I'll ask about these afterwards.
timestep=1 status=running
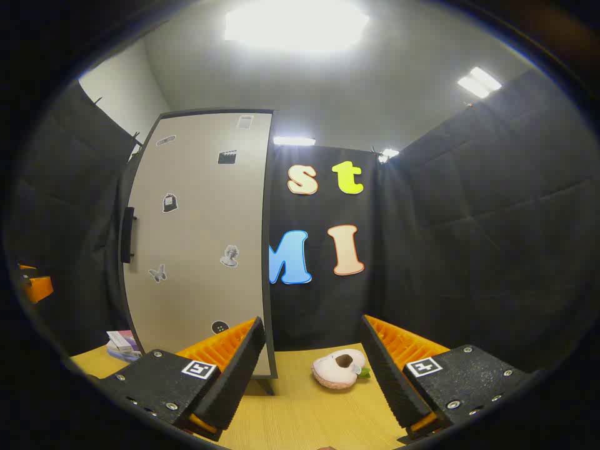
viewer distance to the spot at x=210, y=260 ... 40 centimetres.
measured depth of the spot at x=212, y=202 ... 42 centimetres.
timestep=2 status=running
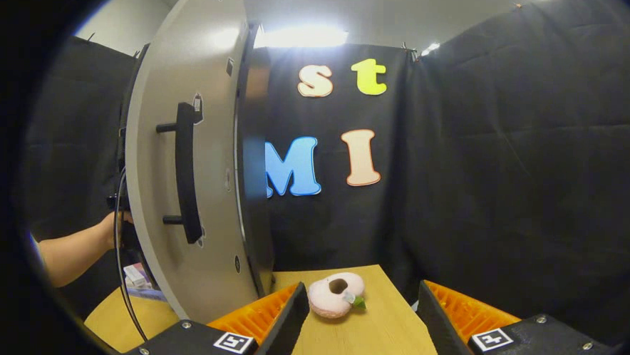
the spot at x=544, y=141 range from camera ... 39 centimetres.
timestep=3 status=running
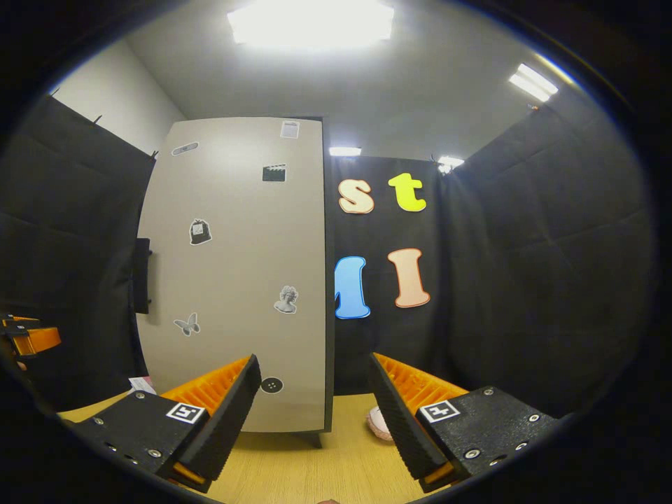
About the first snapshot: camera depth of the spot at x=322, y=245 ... 124 centimetres.
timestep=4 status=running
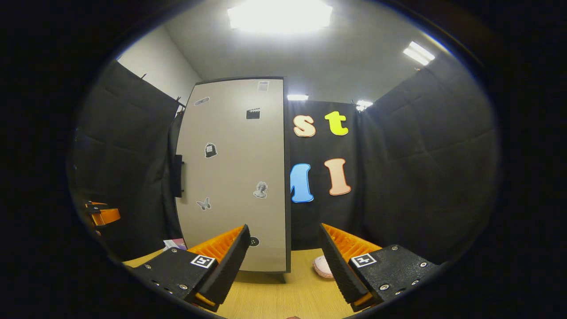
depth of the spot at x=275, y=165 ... 40 centimetres.
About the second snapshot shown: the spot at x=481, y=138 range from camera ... 63 centimetres.
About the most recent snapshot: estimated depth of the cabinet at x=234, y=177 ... 38 centimetres.
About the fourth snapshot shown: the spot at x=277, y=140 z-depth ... 40 centimetres.
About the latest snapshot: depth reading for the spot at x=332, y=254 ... 9 centimetres.
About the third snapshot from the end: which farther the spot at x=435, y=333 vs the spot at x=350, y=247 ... The spot at x=350, y=247.
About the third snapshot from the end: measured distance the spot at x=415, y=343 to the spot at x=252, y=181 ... 62 centimetres.
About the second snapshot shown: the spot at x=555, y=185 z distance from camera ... 36 centimetres.
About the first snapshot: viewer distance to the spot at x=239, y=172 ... 44 centimetres.
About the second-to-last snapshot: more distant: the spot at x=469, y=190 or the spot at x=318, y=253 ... The spot at x=469, y=190.
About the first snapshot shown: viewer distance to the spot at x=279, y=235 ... 122 centimetres.
